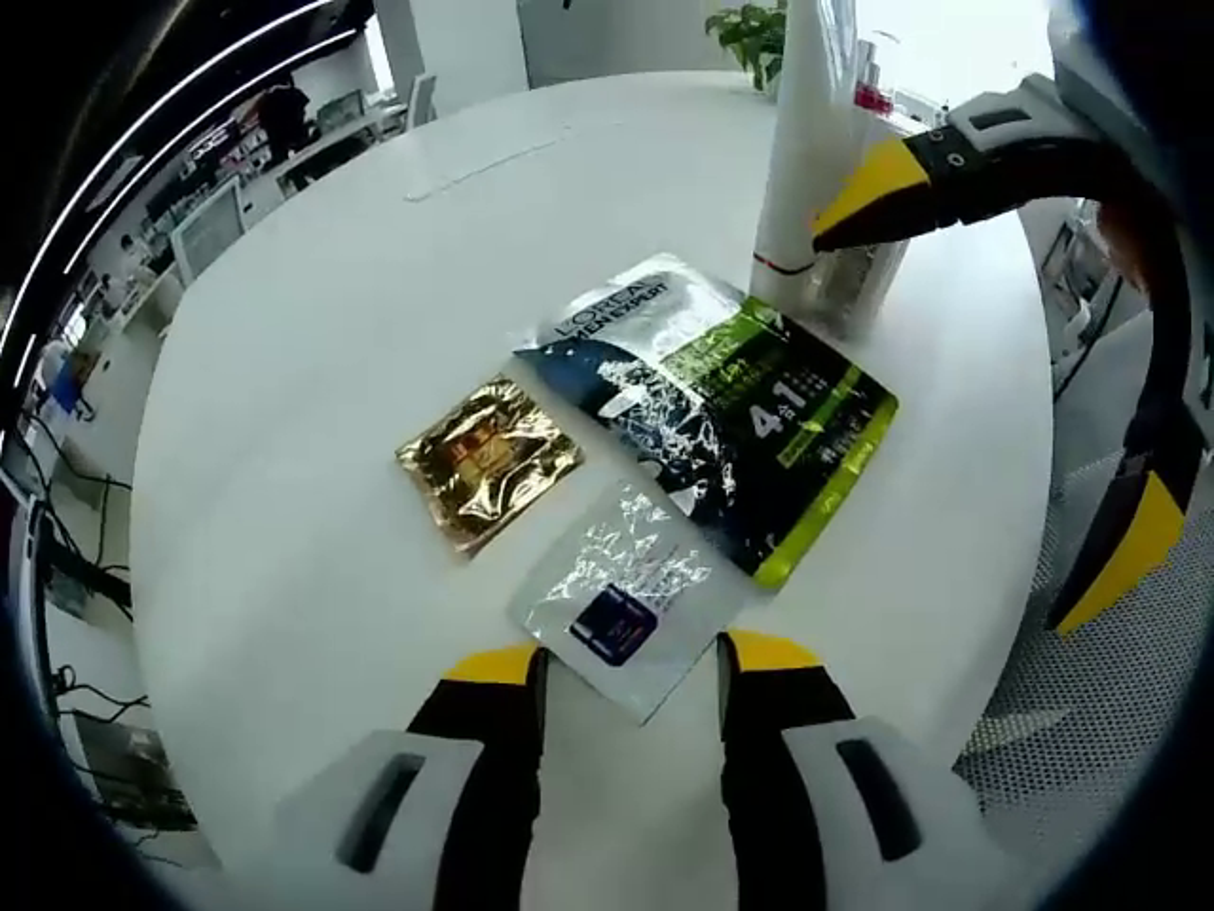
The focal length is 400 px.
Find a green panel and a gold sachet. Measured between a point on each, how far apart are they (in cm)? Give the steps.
Green panel: pixel (731, 410), depth ≈ 16.2 cm
Gold sachet: pixel (488, 456), depth ≈ 16.3 cm
Difference in the image plane ≈ 10.3 cm
Depth difference = 16.3 - 16.2 = 0.1 cm
Distance = √(difference in the image plane² + depth difference²) = √(10.3² + 0.1²) = 10.3 cm
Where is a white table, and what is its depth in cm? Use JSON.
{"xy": [340, 321], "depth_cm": 22.6}
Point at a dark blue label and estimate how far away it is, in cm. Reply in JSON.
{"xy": [617, 594], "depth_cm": 13.3}
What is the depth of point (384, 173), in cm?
41.8
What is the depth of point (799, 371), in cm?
17.3
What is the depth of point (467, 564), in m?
0.141
